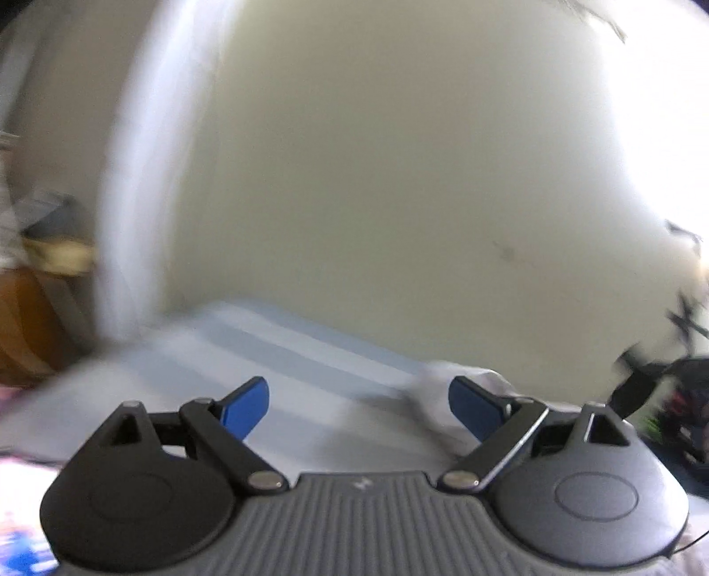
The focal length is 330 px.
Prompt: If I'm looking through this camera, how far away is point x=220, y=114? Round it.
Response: 17 inches

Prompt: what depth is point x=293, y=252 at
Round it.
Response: 20 inches

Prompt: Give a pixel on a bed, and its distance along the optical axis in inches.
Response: x=274, y=354, 15 inches

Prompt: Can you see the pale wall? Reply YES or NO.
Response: YES

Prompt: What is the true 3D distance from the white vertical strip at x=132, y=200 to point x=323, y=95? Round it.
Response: 13 inches

